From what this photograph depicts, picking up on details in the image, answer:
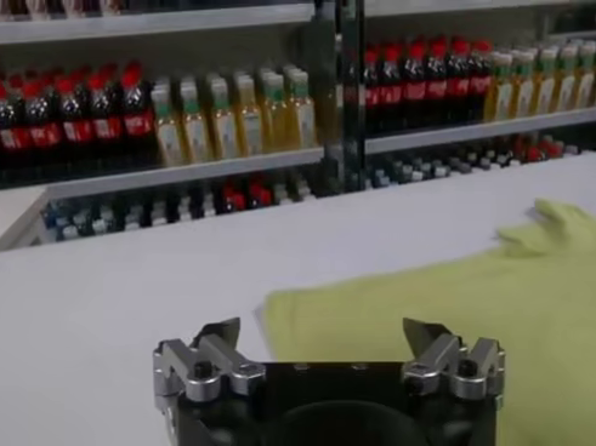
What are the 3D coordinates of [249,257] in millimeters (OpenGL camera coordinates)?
(-59, -42, -489)

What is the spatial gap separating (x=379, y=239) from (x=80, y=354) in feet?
1.15

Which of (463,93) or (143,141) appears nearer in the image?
(143,141)

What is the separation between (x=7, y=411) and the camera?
12.33 inches

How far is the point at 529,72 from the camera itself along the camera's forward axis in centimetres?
120.6

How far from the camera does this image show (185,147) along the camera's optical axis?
3.474 ft

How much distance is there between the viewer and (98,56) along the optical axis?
1.19 metres

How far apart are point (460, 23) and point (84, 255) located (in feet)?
4.80

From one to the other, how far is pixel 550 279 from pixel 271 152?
0.82 meters

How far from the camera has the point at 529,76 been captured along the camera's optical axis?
121.1 cm

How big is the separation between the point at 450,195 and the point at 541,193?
0.14 meters

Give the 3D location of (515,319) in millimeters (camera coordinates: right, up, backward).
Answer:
(201, -89, -365)

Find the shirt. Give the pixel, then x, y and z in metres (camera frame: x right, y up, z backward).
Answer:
(492,315), at (0.182, -0.087, -0.370)

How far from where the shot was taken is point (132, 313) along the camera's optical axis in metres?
0.41

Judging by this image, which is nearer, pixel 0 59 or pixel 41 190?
pixel 41 190

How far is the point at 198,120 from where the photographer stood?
1.03 m

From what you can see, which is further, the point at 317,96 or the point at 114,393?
the point at 317,96

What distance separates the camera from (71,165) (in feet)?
3.32
